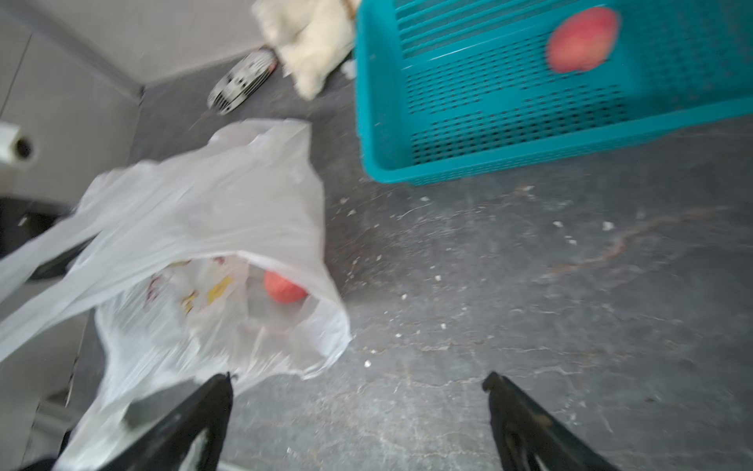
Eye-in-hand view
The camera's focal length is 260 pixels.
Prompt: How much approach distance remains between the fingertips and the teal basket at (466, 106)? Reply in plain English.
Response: Something like 14.2 inches.

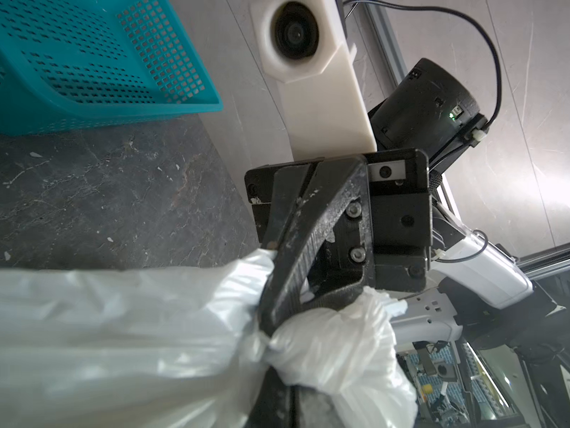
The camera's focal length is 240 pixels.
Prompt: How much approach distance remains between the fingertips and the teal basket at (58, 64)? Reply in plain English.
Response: Something like 11.4 inches.

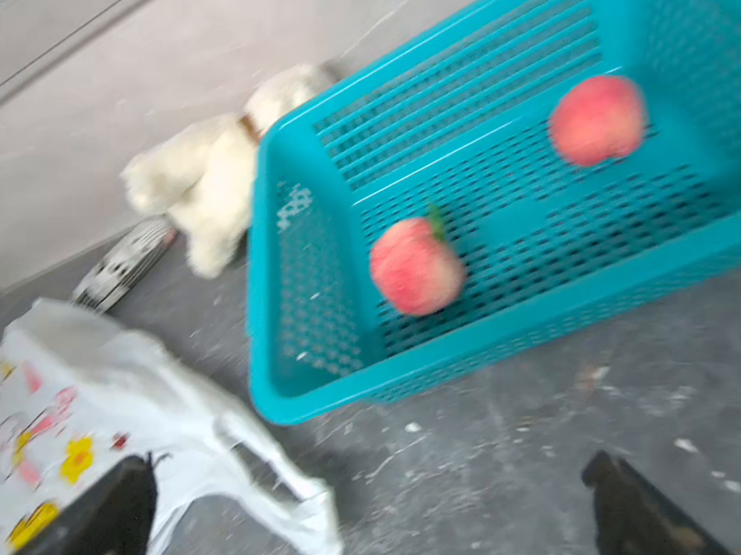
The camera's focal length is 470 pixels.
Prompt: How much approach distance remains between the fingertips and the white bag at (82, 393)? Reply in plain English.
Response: Something like 9.6 inches.

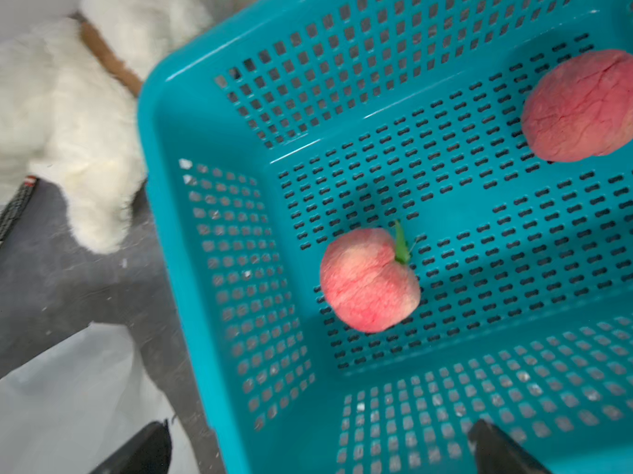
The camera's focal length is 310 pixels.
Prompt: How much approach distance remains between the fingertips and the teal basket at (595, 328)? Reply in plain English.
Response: Something like 4.1 inches.

